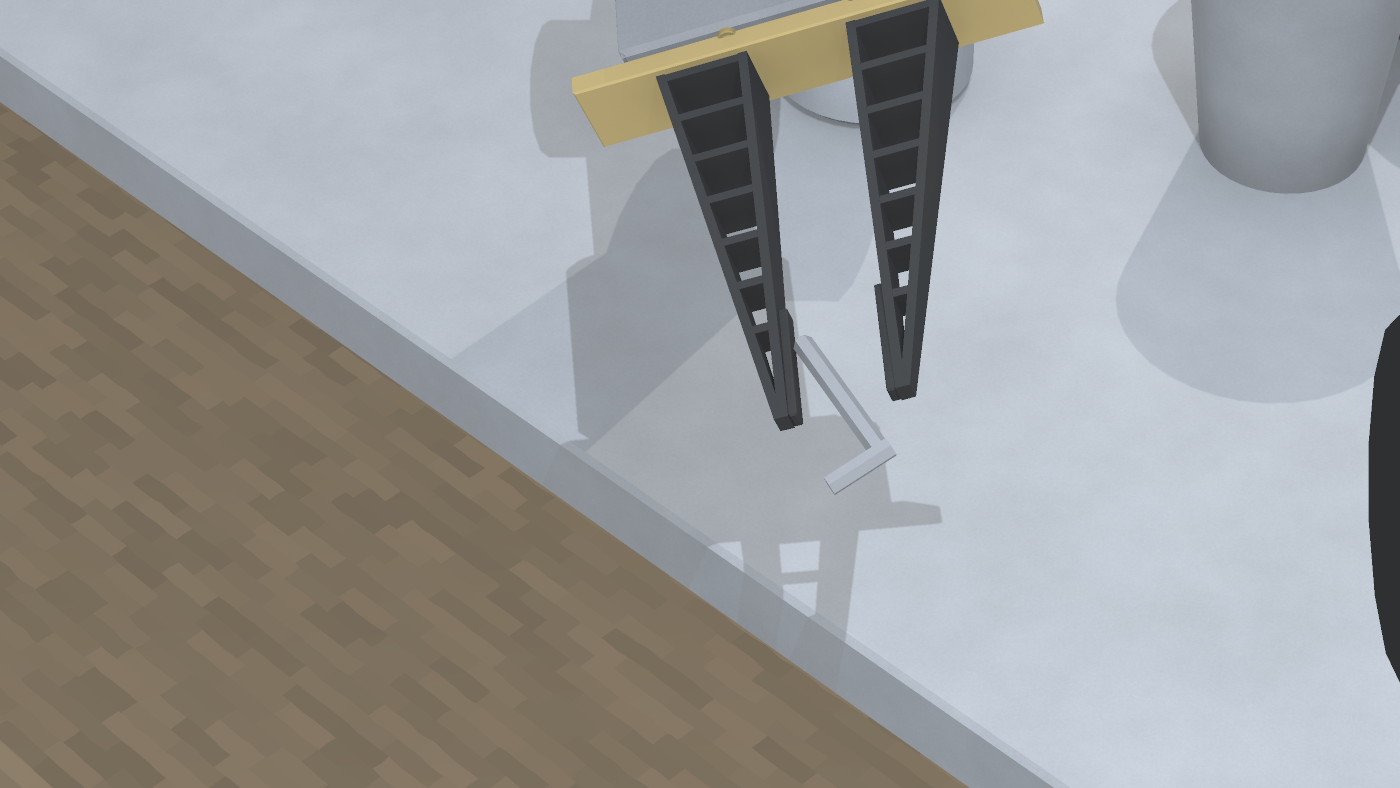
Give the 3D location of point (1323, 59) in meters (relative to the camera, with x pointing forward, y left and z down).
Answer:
(1.076, -0.208, -0.112)

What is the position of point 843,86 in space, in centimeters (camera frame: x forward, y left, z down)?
(114.6, -5.1, -10.9)

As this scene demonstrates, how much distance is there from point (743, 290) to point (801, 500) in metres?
0.270

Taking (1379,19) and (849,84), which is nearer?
(1379,19)

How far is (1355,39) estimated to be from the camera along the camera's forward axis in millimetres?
1072

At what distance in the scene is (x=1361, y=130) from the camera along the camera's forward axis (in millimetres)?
1114

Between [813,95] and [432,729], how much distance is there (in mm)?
794

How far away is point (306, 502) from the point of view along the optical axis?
78.93 inches

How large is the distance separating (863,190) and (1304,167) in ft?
0.502

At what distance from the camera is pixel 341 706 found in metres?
1.879

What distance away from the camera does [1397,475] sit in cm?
68.7

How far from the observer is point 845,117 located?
1.155 meters

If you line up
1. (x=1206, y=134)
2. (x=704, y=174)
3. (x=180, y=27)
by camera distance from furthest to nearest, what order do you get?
1. (x=180, y=27)
2. (x=1206, y=134)
3. (x=704, y=174)

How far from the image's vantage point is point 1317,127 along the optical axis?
3.610 ft

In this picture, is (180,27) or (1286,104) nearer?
(1286,104)

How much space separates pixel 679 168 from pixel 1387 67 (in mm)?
249

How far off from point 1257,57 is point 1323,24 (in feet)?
0.090

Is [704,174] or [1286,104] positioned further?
[1286,104]

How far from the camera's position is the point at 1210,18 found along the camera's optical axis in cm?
108.7

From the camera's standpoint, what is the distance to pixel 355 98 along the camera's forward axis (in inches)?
46.56

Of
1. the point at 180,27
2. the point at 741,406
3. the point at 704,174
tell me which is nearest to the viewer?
the point at 704,174

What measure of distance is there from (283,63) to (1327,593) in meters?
0.448

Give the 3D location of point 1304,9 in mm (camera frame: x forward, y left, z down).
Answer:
(1059, -199, -126)
